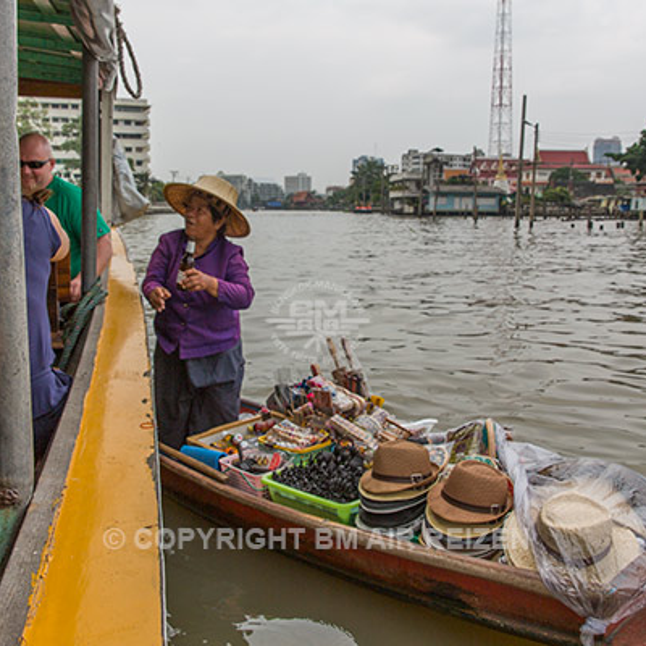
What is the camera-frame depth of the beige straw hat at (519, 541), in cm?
324.4
